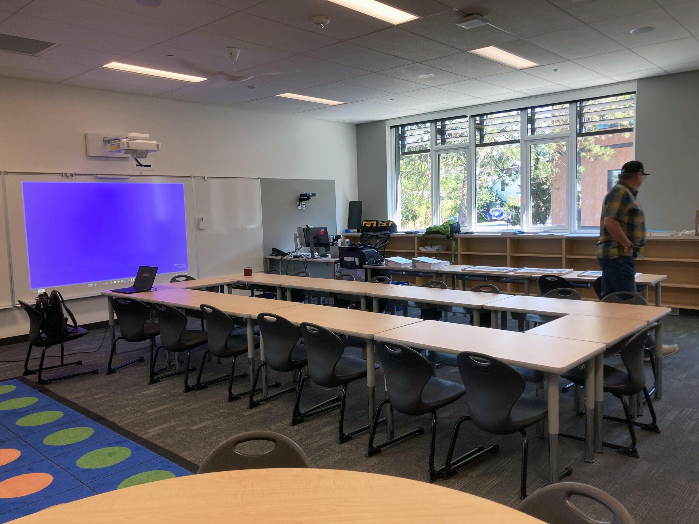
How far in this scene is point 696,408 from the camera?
3.75 m

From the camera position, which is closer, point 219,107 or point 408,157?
point 219,107

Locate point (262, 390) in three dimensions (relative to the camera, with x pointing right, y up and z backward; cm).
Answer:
(-76, -112, -442)

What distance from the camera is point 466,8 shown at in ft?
14.7

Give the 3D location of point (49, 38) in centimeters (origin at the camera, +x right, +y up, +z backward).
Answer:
(-287, 214, -485)

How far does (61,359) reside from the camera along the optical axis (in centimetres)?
566

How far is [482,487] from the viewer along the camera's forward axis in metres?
2.78

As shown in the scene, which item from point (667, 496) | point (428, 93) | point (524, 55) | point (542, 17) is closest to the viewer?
point (667, 496)

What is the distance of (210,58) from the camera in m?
5.71

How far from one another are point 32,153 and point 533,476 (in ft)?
21.9

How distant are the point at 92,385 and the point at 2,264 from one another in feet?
8.44

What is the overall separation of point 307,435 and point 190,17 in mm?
3635

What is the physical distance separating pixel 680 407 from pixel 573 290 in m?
1.21

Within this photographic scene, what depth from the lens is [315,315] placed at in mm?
4105

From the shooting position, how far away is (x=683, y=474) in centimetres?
283

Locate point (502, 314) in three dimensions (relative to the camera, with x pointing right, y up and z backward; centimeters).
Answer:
(141, -49, -466)

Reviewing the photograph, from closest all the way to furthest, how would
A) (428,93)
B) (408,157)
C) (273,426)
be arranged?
(273,426), (428,93), (408,157)

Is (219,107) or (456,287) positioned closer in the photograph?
(456,287)

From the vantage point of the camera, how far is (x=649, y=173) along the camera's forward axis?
7.37m

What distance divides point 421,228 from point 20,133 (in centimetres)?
686

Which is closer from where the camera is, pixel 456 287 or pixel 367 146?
pixel 456 287

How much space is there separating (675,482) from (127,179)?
7.12 m

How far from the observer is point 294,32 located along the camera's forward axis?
4906mm
